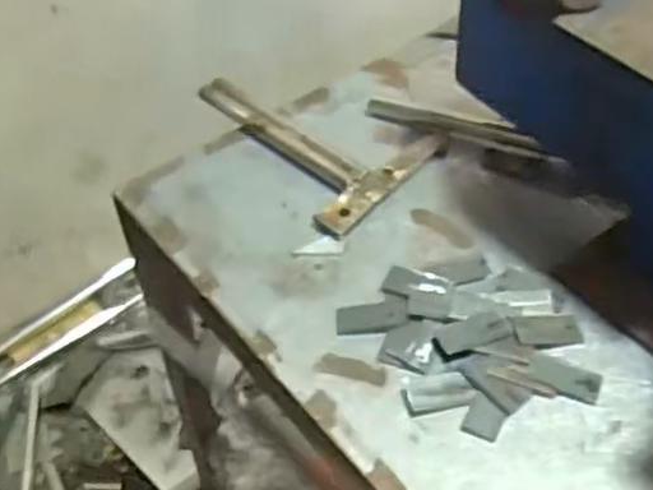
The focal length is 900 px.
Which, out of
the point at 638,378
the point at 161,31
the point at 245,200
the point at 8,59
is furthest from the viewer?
the point at 161,31

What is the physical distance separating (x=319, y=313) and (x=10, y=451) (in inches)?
26.54

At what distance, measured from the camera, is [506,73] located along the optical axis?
2.141 ft

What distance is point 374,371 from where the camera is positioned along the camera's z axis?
61.2 centimetres

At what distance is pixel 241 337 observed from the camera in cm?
64.0

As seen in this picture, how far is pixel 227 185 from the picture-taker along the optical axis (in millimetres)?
744

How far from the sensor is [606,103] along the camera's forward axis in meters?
0.576

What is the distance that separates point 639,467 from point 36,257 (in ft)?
3.038

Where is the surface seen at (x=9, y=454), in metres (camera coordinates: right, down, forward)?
(-0.402, 0.266, 1.152)

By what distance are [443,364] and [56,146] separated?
757 millimetres

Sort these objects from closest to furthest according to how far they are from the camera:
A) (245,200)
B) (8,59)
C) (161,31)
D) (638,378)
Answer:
(638,378)
(245,200)
(8,59)
(161,31)

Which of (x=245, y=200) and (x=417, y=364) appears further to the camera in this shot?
(x=245, y=200)

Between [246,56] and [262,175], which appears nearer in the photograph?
[262,175]

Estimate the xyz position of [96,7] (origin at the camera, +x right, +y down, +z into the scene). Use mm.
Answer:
(-294, -304, 1157)

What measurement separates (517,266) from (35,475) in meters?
0.744

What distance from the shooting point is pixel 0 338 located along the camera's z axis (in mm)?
1267

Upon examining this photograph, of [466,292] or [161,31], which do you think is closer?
[466,292]

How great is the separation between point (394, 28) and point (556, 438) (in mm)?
977

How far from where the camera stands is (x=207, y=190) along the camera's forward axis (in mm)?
740

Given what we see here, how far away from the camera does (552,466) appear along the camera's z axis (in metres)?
0.557

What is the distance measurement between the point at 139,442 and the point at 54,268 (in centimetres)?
29.5

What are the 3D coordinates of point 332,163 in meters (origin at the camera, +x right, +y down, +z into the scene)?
(0.005, -0.068, 0.749)

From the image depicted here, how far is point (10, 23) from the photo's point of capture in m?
1.064
